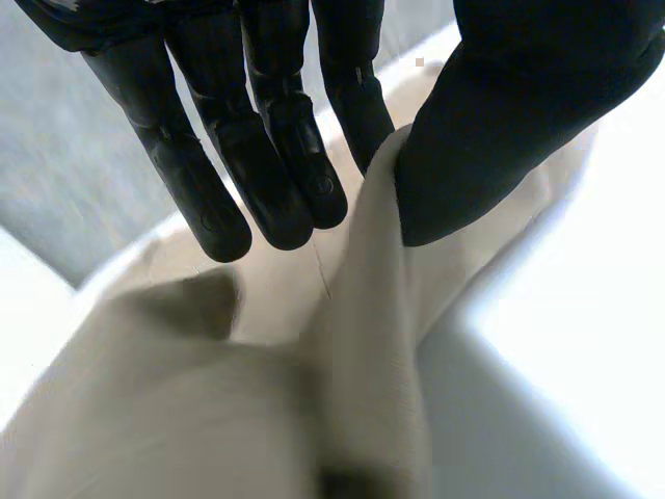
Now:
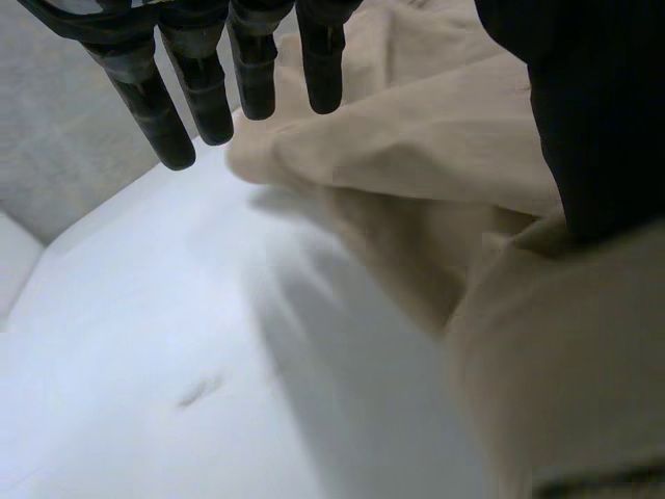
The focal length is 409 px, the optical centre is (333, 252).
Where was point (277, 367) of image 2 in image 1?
out of view
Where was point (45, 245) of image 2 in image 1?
[76, 287]
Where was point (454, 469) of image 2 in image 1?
out of view
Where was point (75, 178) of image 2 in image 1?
[114, 204]
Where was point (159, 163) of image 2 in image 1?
hidden
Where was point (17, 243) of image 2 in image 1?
[43, 285]
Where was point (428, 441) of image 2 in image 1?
out of view
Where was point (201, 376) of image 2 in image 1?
out of view
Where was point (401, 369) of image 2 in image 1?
out of view
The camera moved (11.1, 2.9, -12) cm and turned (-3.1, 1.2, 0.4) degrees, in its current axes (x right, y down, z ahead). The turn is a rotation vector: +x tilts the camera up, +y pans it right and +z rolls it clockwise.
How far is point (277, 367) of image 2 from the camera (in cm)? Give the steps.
Match in image 1: out of view, so can't triangulate
Depth ≈ 19.4 cm
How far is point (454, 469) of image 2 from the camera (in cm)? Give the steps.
Match in image 1: out of view, so can't triangulate
Depth ≈ 13.2 cm
